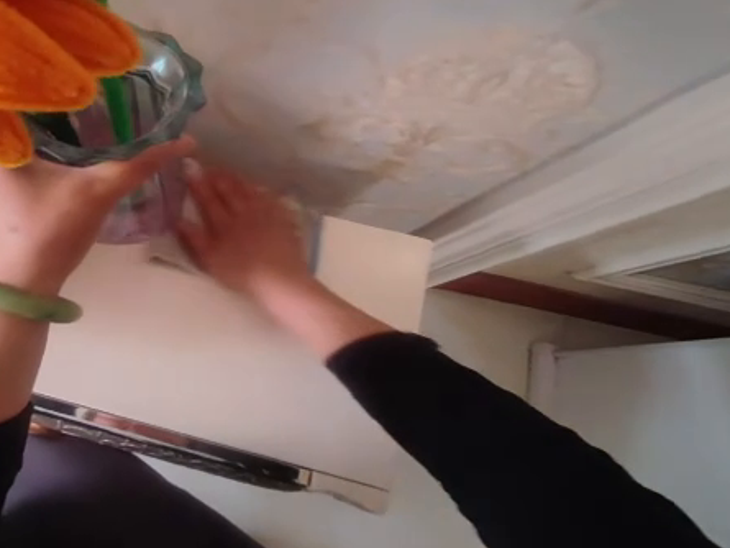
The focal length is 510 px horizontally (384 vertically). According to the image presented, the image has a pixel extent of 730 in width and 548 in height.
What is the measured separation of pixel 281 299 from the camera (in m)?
0.458

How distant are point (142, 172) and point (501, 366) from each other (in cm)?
92.5

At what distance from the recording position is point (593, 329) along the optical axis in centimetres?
119.0

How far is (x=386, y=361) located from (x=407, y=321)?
0.473 ft

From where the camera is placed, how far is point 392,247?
0.582 metres

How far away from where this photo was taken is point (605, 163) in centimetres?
62.1

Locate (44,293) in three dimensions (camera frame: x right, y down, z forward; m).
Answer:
(-0.137, 0.015, 0.202)

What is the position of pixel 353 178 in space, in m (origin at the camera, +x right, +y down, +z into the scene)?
(-0.011, -0.155, 0.672)

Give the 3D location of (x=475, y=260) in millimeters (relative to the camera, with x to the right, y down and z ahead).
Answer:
(141, -28, 849)

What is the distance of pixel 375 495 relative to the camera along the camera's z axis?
1.611 ft

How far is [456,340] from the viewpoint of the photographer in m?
1.018

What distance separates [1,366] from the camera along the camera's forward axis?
0.194m

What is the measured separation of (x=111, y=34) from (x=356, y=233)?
45.7 cm

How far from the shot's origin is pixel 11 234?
18.5 centimetres

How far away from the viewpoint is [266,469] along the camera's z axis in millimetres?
454
